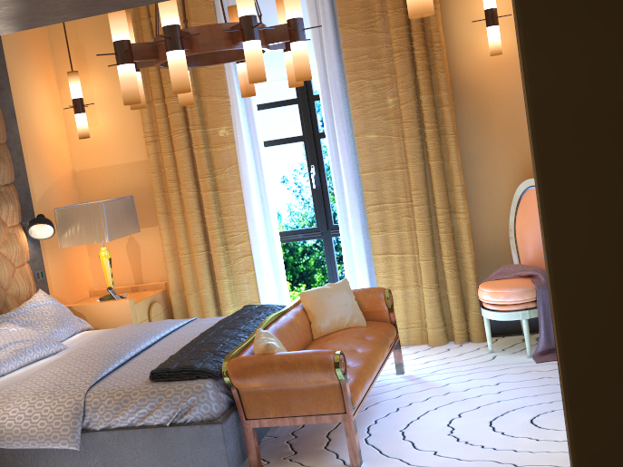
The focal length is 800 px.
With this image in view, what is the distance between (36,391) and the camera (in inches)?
170

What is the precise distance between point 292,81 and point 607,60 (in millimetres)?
3501

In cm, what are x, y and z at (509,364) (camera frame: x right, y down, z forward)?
(129, 85, 523)

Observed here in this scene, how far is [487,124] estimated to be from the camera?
5.82m

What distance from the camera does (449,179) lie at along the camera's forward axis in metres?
5.81

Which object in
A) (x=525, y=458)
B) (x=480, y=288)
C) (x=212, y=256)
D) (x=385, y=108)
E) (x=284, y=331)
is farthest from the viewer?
(x=212, y=256)

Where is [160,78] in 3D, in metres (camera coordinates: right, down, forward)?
(-1.17, -1.20, 6.23)

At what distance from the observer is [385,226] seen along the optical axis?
5990 millimetres

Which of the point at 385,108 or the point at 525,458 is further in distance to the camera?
the point at 385,108

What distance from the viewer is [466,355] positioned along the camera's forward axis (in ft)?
18.3

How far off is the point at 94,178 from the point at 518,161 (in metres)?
3.41

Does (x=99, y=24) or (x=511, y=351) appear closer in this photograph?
(x=511, y=351)

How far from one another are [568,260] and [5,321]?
4918 millimetres

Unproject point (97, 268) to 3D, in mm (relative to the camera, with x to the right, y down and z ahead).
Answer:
(-1794, 296, 6817)

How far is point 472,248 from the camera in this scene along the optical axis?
5785mm

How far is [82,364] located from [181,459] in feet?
2.99

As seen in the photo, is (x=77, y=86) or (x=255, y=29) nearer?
(x=255, y=29)

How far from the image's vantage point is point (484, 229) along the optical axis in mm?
5936

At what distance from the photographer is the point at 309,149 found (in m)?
6.43

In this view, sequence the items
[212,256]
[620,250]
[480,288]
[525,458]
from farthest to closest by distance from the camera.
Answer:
1. [212,256]
2. [480,288]
3. [525,458]
4. [620,250]

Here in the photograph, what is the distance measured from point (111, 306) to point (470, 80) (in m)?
3.13

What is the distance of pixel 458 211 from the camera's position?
579 centimetres

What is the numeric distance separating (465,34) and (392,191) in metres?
1.25
